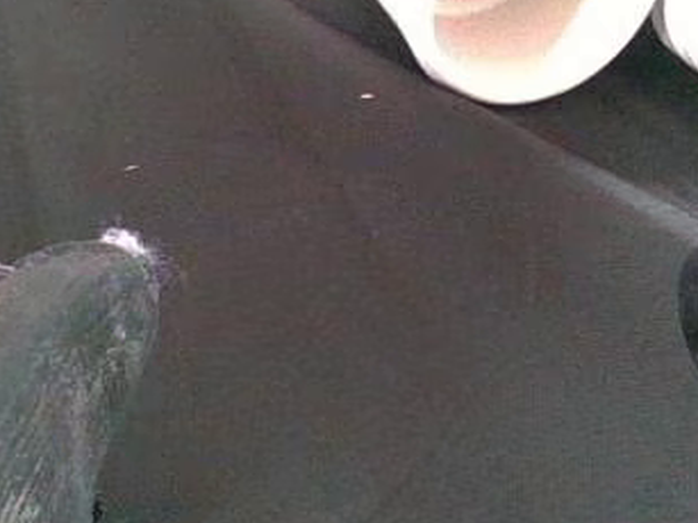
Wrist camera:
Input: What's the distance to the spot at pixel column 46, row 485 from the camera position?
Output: 72 millimeters from the camera.
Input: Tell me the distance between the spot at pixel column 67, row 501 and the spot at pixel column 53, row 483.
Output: Straight line: 4 millimeters.
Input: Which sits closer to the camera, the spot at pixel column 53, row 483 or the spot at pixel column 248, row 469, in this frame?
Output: The spot at pixel column 53, row 483 is closer.
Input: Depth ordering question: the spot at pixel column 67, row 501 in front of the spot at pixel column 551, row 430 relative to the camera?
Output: yes
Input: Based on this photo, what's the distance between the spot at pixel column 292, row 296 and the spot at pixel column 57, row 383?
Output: Around 91 millimeters.
